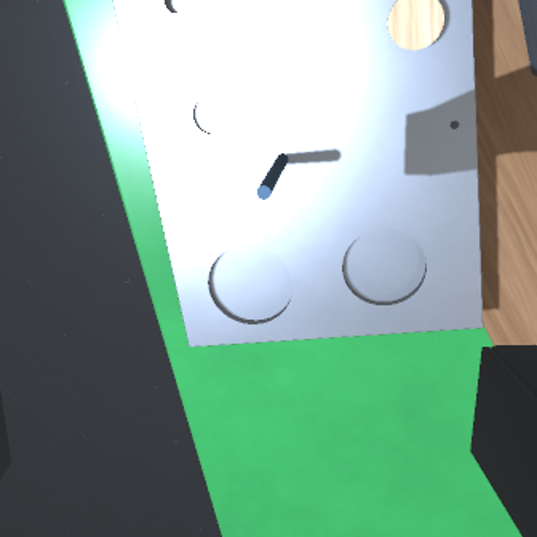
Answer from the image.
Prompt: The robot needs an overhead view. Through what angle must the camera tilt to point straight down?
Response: Roughly 23°

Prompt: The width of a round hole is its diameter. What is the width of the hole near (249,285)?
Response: Roughly 4.7cm

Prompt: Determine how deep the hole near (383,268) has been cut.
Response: Roughly 0.5cm

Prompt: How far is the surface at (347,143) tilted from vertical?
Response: Roughly 90°

